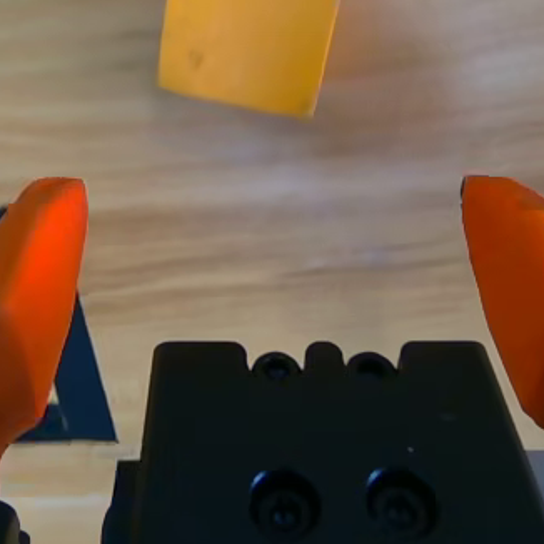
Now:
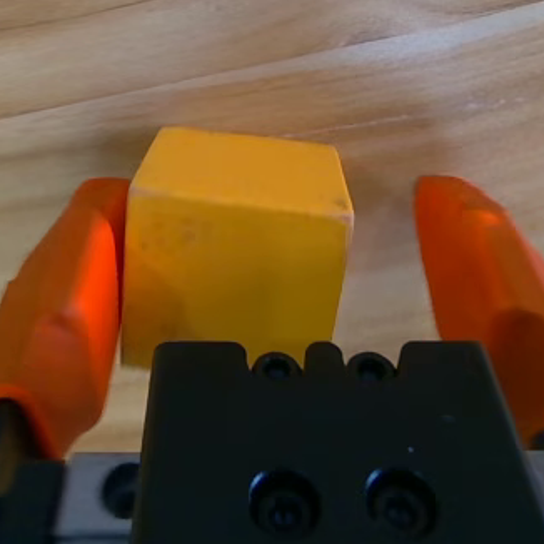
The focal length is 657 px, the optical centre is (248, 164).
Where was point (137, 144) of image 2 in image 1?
out of view
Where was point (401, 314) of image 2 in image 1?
[387, 121]
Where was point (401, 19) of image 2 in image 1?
out of view
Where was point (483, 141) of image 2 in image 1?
out of view
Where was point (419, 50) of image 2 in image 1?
out of view
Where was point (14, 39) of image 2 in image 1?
out of view
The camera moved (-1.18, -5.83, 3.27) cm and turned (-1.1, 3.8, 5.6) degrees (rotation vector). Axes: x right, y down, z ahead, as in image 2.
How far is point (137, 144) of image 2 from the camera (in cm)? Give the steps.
Match in image 1: out of view, so can't triangulate
Depth ≈ 15.2 cm
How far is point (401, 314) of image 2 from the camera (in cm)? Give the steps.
Match in image 1: (387, 121)
Lens distortion: small
Without the rotation = (387, 121) rotated by (1.1, -3.8, -5.6) degrees = (337, 98)
Disparity in y = 98 - 314 = -216 px
Pixels from centre = 98 - 164 = -66 px
Depth = (focal length * move down - pixels from centre * move ahead) / disparity = (657 * (-5.83) - (-66) * 3.27) / (-216) = (-3830.31 - (-215.82)) / (-216) = -3614.49 / (-216) = 16.7 cm
